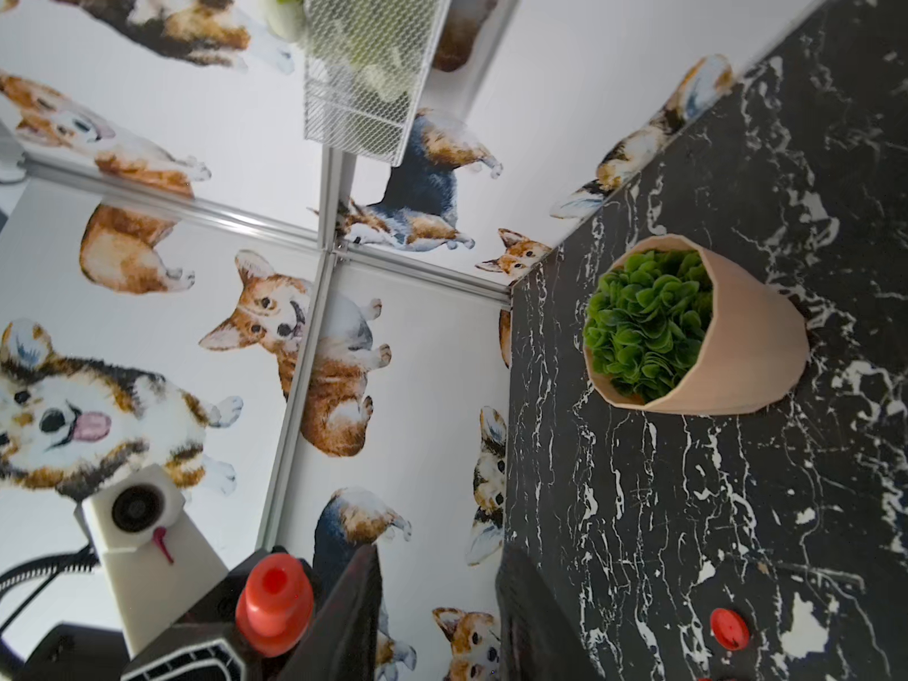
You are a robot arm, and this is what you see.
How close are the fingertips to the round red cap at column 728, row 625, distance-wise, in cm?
36.3 cm.
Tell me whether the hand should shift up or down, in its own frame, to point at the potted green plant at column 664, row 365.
You'd move down.
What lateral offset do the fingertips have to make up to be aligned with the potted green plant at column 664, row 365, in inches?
6.9 in to the right.
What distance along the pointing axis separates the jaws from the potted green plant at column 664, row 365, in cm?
It's 20.4 cm.
